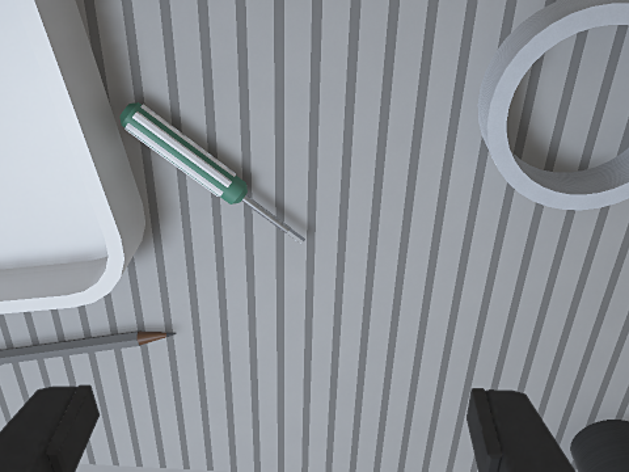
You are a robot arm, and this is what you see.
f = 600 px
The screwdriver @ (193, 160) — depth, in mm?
approx. 289 millimetres

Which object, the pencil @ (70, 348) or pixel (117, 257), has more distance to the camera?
the pencil @ (70, 348)

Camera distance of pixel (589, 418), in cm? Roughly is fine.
approx. 38 centimetres

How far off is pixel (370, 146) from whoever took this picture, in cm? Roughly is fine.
approx. 29 centimetres

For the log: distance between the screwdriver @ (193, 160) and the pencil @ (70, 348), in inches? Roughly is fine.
approx. 6 inches

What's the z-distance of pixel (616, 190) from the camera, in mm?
approx. 273 millimetres

